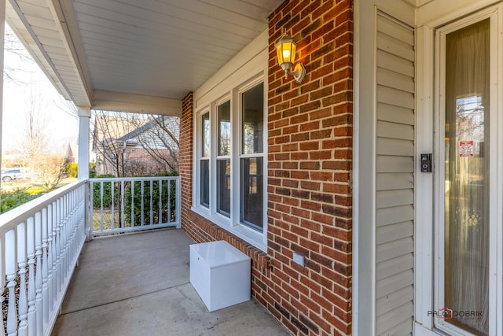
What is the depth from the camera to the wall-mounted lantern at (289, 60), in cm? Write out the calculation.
Opposite edges: (282, 35), (300, 82)
Actual size across the line of sight ≈ 37.3 cm
Apparent size = √((300 - 282)² + (82 - 35)²) = 50 px
Focal length ≈ 250 px
Depth = focal length · actual size / apparent size = 250 · 37.3 / 50 = 186.5 cm
